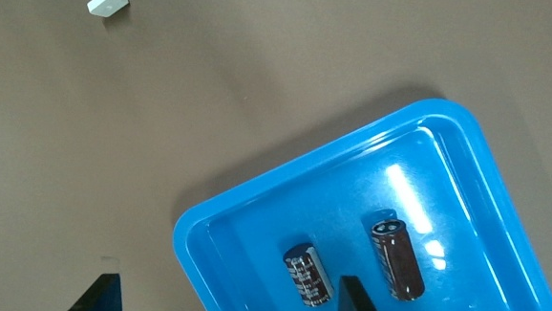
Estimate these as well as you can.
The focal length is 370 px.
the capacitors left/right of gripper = right
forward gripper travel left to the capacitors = 14 cm
